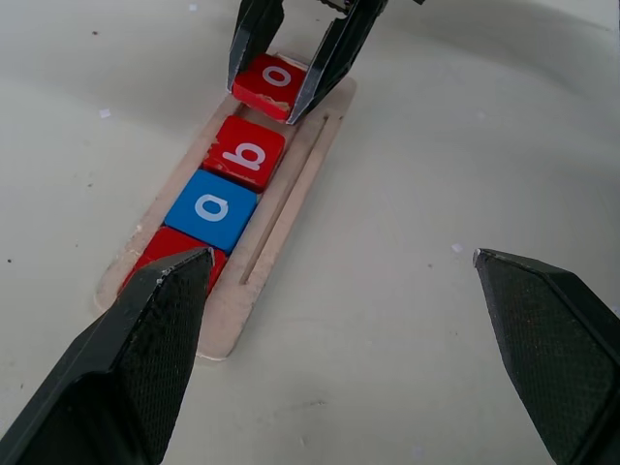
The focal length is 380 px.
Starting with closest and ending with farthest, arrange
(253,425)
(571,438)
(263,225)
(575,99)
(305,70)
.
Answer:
(571,438), (253,425), (263,225), (305,70), (575,99)

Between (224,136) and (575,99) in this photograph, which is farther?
(575,99)

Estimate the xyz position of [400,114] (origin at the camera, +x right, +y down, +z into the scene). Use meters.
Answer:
(0.050, -0.067, 0.213)

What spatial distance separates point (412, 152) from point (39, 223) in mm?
177

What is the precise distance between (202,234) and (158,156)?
0.047 metres

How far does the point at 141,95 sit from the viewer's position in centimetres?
18.9

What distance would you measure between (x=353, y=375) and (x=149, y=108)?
15.7 cm

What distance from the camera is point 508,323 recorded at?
0.283ft

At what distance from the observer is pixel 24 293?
0.465ft

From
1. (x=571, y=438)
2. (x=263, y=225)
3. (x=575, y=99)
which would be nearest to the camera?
(x=571, y=438)

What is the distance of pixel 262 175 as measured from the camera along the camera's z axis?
178mm

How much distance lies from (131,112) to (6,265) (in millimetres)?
87

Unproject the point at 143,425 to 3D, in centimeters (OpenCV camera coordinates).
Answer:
(-2.8, 3.2, 6.3)

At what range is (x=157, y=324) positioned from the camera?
68mm

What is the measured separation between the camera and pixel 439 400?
0.509 ft

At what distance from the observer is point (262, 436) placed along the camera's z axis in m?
0.138

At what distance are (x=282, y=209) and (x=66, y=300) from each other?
9.4cm

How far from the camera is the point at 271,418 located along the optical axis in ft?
0.464

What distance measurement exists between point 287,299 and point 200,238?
1.75 inches

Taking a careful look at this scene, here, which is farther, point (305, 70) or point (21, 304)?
point (305, 70)

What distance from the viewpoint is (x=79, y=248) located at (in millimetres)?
152

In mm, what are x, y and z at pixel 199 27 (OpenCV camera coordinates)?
(-63, -116, 213)
